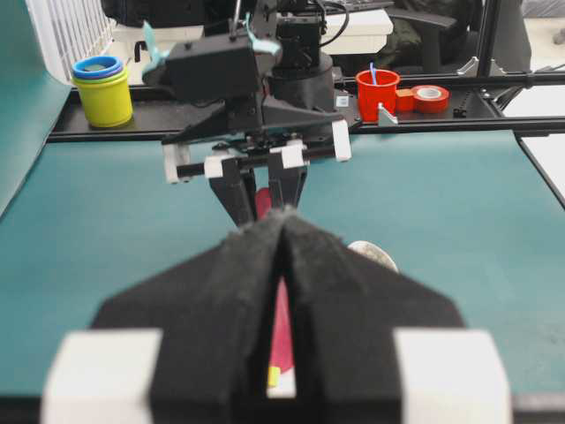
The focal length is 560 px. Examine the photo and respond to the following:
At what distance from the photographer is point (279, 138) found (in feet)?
1.35

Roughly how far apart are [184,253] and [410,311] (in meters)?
0.52

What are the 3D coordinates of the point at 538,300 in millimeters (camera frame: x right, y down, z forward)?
(246, 85, 517)

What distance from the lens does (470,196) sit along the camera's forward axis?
0.65 m

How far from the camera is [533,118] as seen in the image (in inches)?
31.99

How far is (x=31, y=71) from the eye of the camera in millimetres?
783

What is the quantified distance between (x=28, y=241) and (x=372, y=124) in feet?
1.56

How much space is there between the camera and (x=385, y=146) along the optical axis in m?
0.75

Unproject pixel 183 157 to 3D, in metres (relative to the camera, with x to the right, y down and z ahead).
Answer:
(-0.066, -0.037, 0.416)

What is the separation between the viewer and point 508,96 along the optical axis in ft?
2.97

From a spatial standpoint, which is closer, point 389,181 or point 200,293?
point 200,293

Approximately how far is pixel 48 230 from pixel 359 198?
0.35m

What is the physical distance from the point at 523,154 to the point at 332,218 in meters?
0.29

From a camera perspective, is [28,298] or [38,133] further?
[38,133]

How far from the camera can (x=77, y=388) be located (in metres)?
0.06

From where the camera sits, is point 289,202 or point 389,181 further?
point 389,181

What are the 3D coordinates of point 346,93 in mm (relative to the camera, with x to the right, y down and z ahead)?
(117, -182, 888)

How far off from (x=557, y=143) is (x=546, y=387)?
0.45 m

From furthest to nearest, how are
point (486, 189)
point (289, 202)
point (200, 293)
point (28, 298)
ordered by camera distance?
point (486, 189), point (28, 298), point (289, 202), point (200, 293)

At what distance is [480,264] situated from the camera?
0.56 metres

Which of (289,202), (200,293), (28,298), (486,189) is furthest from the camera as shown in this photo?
(486,189)

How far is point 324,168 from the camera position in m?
0.71

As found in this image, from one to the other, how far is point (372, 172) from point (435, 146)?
111mm
